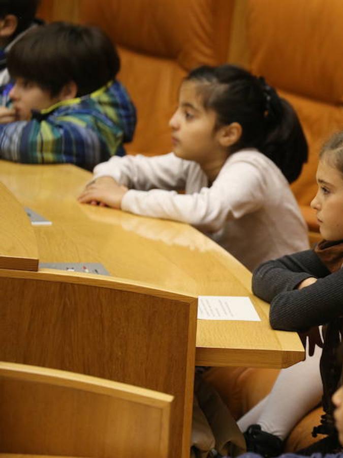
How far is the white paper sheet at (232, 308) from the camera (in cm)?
907.3
